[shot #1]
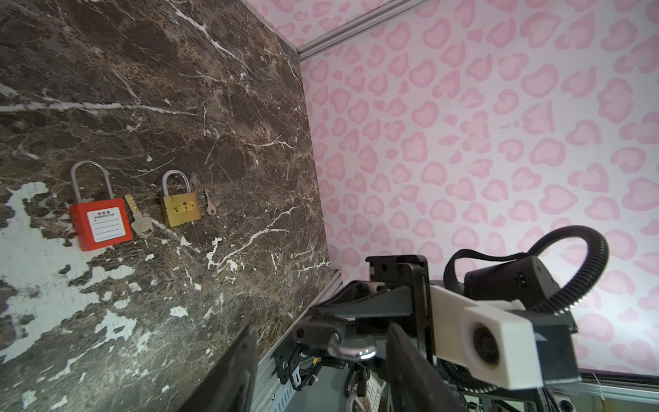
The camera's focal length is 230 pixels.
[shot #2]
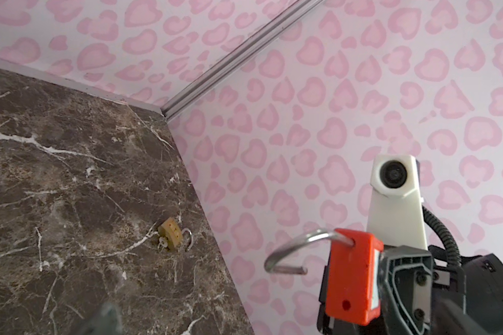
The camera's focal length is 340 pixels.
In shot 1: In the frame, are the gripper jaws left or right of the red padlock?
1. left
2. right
2
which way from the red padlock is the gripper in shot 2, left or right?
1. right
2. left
2
